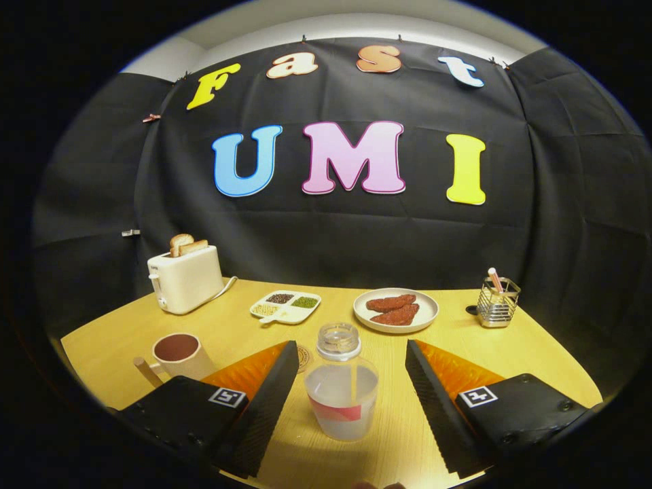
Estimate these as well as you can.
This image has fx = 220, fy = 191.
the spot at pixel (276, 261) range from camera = 79.5cm.
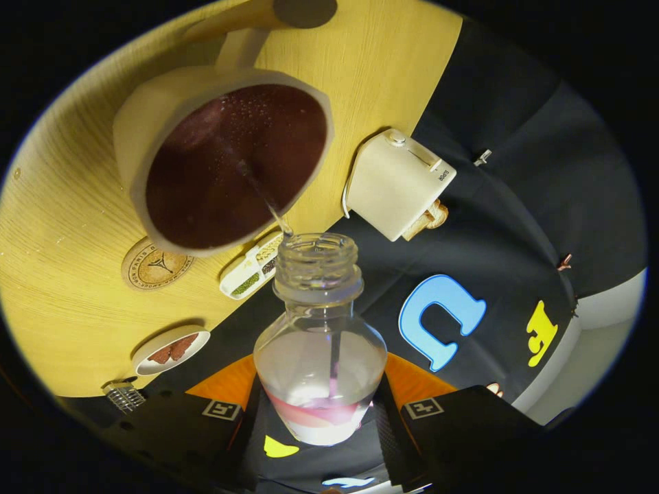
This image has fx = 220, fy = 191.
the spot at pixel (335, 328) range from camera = 8.9cm.
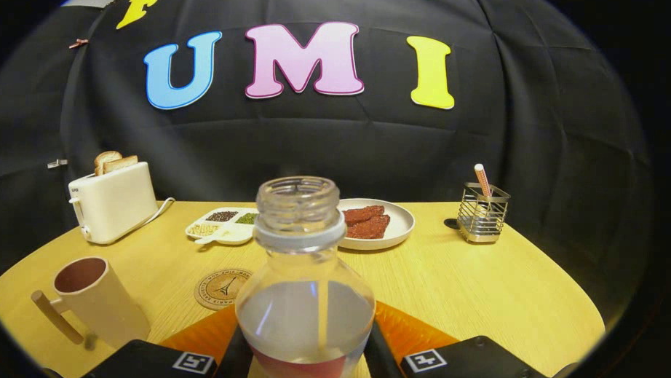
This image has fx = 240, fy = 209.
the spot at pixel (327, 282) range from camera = 8.7cm.
